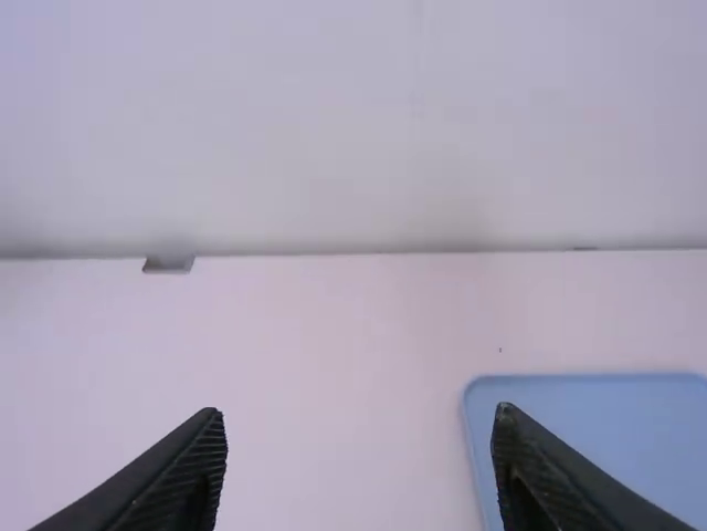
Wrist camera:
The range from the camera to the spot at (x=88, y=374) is 45.7 centimetres.
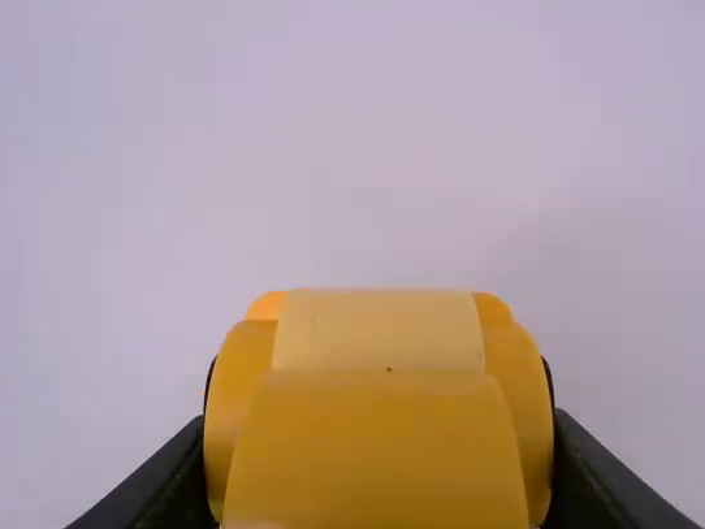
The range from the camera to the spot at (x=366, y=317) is 8.6 centimetres.
